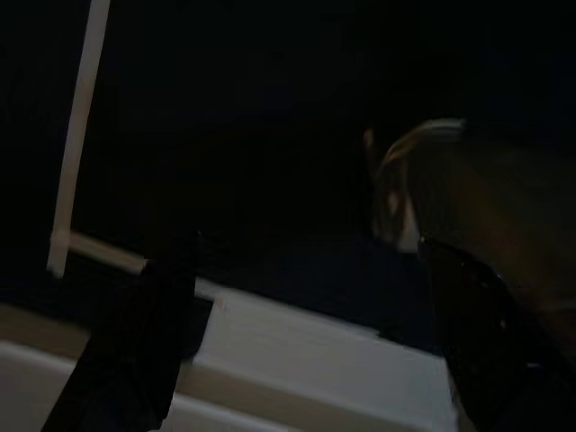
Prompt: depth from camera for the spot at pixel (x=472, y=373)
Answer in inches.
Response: 3.2 inches, roughly.

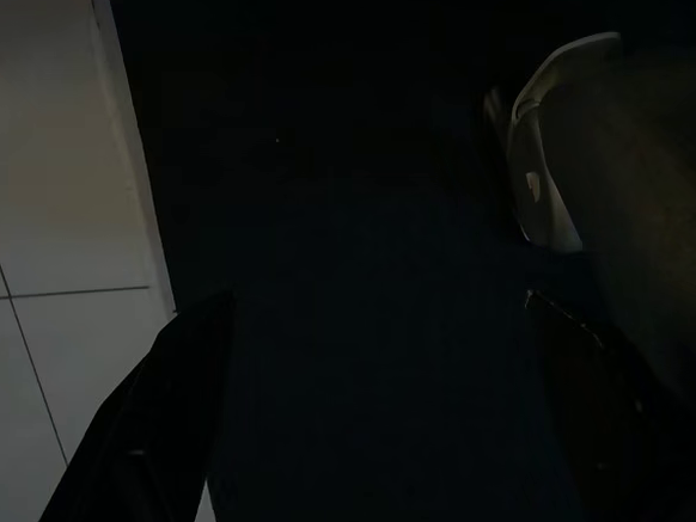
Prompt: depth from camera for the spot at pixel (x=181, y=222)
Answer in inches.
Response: 22.6 inches, roughly.

